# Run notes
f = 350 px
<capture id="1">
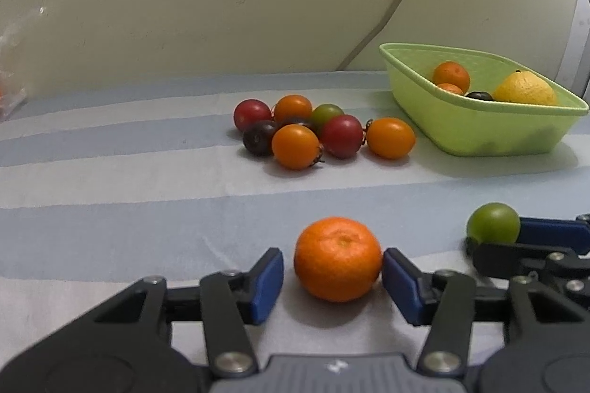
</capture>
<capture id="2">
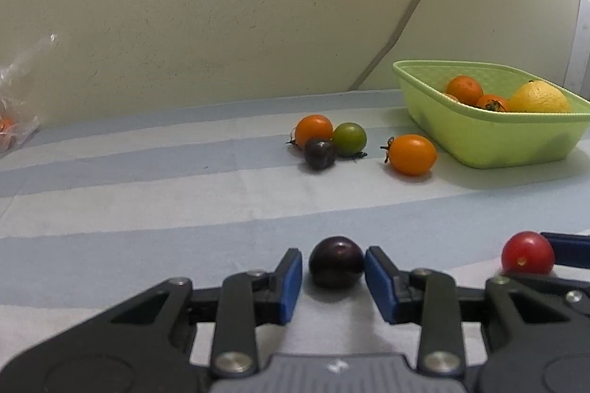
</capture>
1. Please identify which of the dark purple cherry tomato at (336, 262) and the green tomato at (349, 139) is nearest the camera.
The dark purple cherry tomato at (336, 262) and the green tomato at (349, 139) differ in depth, and the closer of them is the dark purple cherry tomato.
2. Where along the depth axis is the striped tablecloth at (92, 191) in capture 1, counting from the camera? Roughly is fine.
The striped tablecloth at (92, 191) in capture 1 sits 205 mm from the camera.
